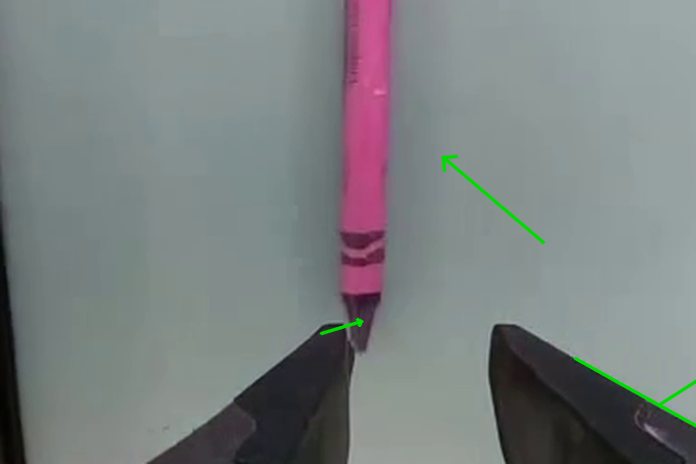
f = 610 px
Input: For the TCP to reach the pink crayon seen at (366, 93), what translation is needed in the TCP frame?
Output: Left 1.0 centimetres, then up 4.3 centimetres, then forward 2.1 centimetres
